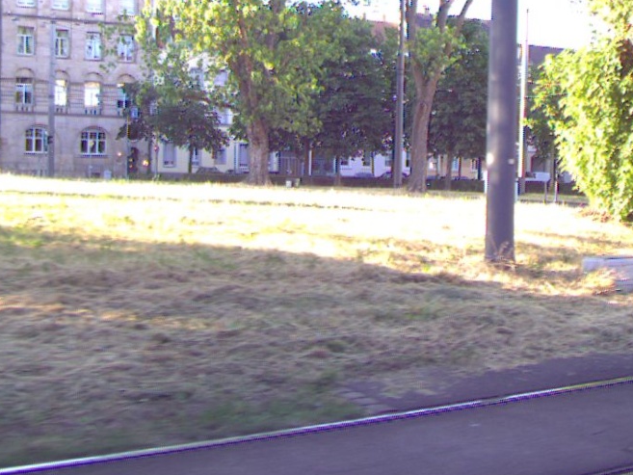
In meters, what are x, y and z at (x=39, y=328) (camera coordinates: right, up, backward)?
(-1.98, -0.62, -6.85)

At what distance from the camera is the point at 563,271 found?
11.2m

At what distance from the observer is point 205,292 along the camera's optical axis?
8128mm

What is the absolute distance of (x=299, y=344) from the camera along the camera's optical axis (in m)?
7.07

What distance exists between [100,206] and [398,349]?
7232 mm

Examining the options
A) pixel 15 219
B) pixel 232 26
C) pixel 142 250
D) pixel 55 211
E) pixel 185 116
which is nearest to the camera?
pixel 142 250

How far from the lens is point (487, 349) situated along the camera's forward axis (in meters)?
7.43

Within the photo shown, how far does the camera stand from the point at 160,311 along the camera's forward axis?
749 centimetres

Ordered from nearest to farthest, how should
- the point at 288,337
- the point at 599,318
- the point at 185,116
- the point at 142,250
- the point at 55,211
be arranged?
1. the point at 288,337
2. the point at 599,318
3. the point at 142,250
4. the point at 55,211
5. the point at 185,116

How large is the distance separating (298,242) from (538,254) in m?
3.40

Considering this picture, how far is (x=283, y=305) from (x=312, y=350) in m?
0.92

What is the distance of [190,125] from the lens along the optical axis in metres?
70.6

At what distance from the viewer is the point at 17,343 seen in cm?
649

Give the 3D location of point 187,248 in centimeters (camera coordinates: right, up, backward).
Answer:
(-142, -11, -1046)

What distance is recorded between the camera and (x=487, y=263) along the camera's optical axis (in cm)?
1123

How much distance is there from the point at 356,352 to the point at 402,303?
137 cm

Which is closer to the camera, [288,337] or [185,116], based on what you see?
[288,337]

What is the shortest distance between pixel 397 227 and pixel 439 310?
4.89 m

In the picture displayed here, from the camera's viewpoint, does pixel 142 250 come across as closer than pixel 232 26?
Yes

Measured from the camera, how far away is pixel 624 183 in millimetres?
16030

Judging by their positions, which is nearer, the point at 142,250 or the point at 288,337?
the point at 288,337

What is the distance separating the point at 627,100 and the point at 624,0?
74.0 inches

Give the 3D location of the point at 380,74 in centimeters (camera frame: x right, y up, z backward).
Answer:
(443, 1084, -6496)
